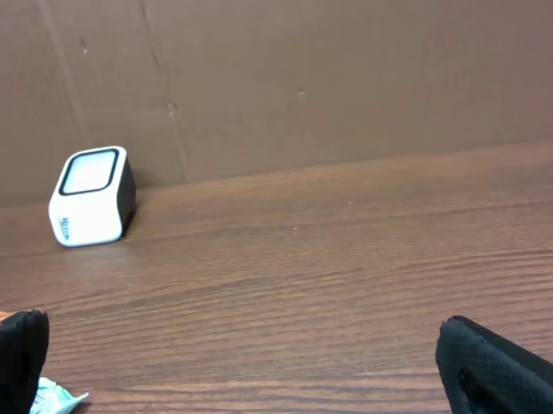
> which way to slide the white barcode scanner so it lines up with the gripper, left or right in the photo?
right
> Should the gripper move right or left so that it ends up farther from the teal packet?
right
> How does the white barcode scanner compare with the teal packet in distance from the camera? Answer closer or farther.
farther
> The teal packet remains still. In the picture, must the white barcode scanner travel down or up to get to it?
down
